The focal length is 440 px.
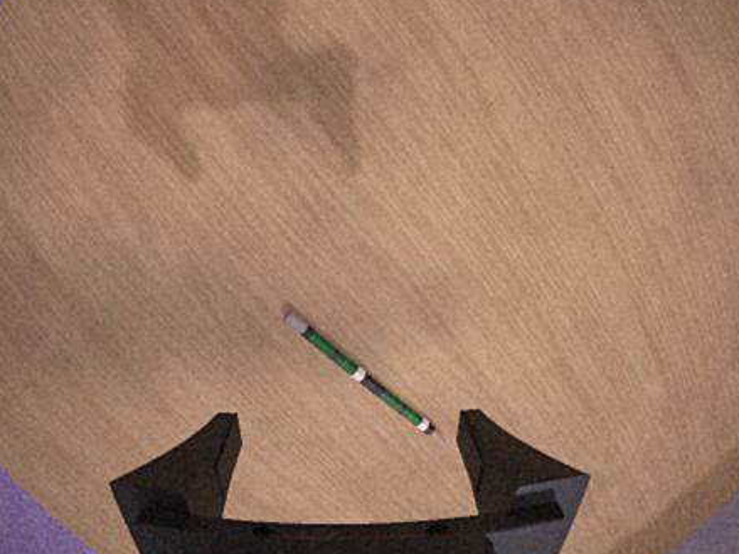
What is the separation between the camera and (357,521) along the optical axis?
10.61 inches

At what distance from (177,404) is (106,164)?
0.142 m

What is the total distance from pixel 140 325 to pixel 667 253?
0.314 m

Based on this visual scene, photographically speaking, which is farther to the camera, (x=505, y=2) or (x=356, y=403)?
(x=356, y=403)

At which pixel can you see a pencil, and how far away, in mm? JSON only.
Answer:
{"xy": [359, 374], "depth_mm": 226}

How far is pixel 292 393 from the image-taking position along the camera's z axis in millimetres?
235

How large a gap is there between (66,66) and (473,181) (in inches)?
8.78

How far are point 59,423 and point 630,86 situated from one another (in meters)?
0.413

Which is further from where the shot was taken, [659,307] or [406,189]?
[659,307]

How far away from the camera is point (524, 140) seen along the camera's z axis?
0.666 feet

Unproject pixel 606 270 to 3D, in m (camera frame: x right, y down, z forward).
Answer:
(0.137, -0.002, 0.228)

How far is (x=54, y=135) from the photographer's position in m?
0.182

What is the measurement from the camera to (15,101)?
0.174 metres

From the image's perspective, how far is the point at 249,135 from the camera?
0.193 meters

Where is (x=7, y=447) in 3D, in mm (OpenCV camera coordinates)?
(-278, 140, 240)

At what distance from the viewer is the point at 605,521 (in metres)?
0.299

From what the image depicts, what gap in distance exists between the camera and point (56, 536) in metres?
1.211

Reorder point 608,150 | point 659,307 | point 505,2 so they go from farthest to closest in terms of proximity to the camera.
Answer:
1. point 659,307
2. point 608,150
3. point 505,2
